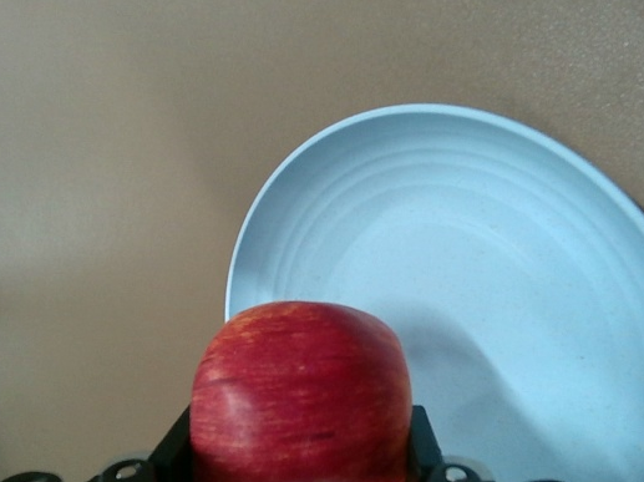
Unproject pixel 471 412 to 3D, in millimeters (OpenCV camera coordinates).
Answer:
(58, 66, 182)

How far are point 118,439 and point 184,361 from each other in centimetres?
13.8

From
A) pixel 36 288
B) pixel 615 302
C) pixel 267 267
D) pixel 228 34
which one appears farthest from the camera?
pixel 36 288

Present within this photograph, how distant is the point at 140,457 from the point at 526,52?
174mm

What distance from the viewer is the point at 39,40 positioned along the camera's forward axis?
43.0 centimetres

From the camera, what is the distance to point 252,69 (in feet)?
0.845

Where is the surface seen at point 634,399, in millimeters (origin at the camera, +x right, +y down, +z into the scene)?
(96, 49, 142)

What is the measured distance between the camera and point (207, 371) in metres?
0.133

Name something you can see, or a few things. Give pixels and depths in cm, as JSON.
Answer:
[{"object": "apple", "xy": [303, 421], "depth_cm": 11.9}]

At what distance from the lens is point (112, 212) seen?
0.370 metres

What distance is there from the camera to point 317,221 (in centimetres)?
22.1

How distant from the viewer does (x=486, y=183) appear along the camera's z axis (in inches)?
6.70

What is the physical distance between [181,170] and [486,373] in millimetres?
219

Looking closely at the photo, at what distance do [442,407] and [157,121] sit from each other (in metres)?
0.249

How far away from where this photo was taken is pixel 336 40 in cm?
22.0

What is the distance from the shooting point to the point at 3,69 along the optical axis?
0.490 meters

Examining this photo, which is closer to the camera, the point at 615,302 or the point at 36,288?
the point at 615,302

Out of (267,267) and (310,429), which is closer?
(310,429)
